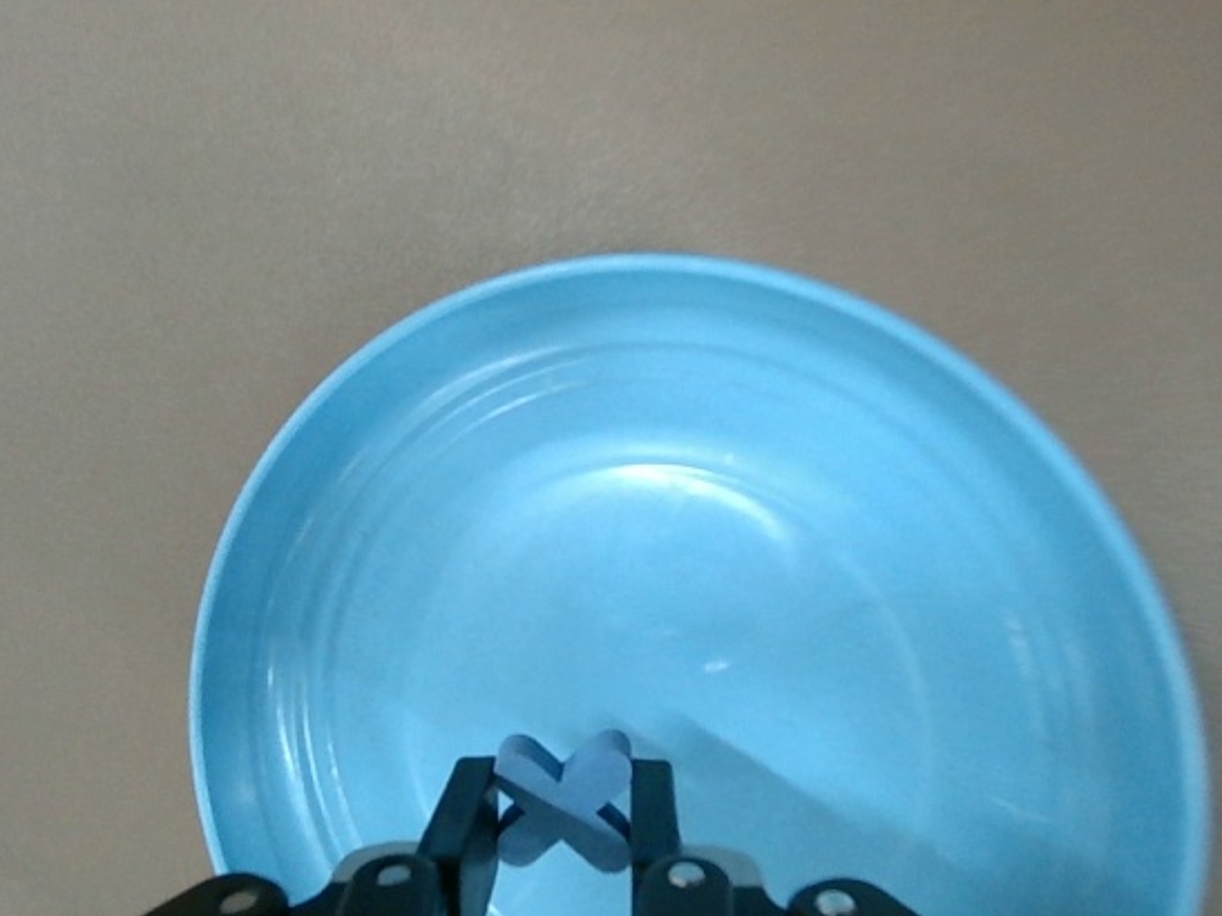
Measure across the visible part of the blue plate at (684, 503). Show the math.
Actual span ≈ 18.3 cm
Edges: (227, 530), (1192, 695)
Span in pixels = √((1192 - 227)² + (695 - 530)²) = 979 px
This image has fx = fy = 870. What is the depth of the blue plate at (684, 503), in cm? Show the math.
Depth = focal length · actual span / span in pixels = 870 · 18.3 / 979 = 16.3 cm
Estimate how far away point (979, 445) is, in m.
0.153
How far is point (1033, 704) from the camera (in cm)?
16.0
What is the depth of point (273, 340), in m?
0.207
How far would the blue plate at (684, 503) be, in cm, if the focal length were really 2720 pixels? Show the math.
Depth = focal length · actual span / span in pixels = 2720 · 18.3 / 979 = 50.8 cm
